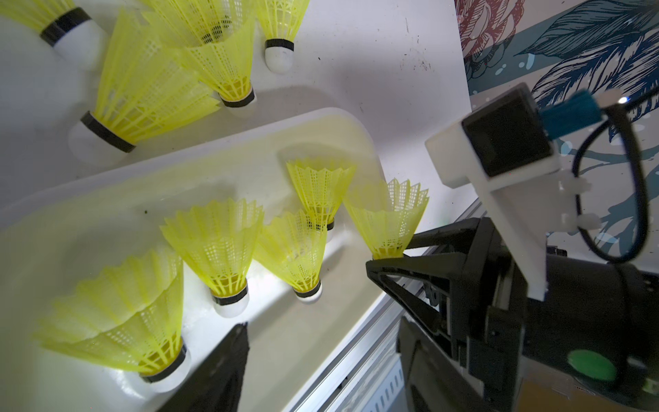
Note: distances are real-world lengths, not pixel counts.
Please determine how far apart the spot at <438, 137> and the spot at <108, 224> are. 20.4 cm
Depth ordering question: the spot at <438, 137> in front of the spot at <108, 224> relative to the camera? Yes
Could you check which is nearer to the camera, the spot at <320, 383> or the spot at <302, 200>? The spot at <302, 200>
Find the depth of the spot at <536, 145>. 10.2 cm
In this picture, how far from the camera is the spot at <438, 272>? 14.5 cm
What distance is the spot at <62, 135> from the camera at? 13.5 cm
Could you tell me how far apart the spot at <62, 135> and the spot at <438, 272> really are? 23.9 cm
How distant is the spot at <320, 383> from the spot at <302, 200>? 18.5 cm
